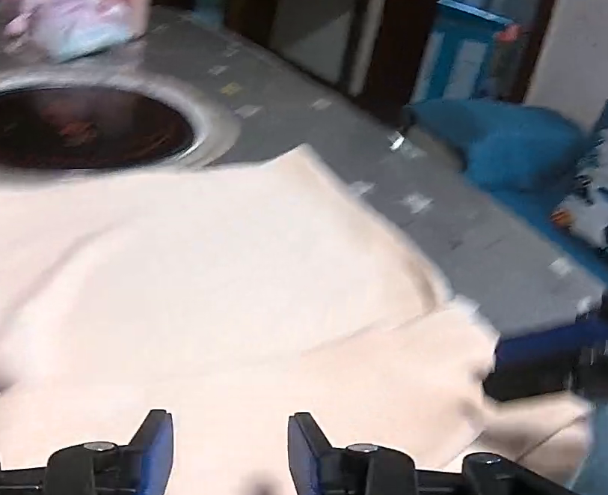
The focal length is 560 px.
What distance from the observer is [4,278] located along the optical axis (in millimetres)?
259

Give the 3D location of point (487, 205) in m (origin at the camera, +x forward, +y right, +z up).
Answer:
(0.516, 0.178, 0.042)

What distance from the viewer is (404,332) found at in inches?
11.82

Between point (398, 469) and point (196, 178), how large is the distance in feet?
1.078

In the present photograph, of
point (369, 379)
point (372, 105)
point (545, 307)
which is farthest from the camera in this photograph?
point (372, 105)

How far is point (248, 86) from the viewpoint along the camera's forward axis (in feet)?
2.172

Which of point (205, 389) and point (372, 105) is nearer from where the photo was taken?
point (205, 389)

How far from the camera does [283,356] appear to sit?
269 millimetres

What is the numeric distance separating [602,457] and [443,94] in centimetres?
327.4

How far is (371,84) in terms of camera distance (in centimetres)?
264.9

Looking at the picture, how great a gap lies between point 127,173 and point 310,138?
8.67 inches

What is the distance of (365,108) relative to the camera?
8.867ft

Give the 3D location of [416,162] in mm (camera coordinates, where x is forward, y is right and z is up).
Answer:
(561, 116, 87)

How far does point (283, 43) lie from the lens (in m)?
3.137

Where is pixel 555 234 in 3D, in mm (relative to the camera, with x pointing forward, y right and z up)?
(1321, 646, 41)

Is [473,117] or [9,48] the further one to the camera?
[473,117]

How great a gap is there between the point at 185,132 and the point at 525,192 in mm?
1252

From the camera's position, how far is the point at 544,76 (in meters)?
1.897

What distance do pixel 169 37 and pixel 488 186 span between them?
0.906 m

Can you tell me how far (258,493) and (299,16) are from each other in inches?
122.00

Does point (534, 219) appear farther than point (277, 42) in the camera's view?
No

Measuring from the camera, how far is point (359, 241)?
0.381 meters

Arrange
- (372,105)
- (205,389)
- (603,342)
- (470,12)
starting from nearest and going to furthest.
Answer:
(603,342) → (205,389) → (372,105) → (470,12)
